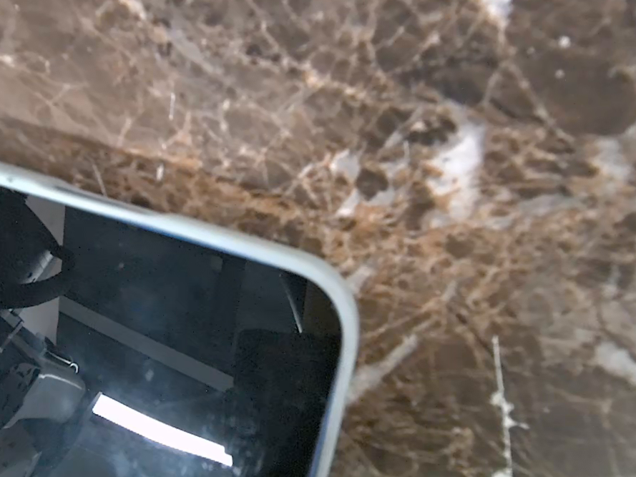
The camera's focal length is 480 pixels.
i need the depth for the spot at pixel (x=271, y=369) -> about 3.5 in
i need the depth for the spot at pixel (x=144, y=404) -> about 3.6 in
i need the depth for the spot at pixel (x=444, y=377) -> about 3.7 in
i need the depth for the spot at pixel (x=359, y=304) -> about 3.7 in
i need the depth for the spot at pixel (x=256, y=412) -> about 3.6 in
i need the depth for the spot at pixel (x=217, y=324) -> about 3.5 in
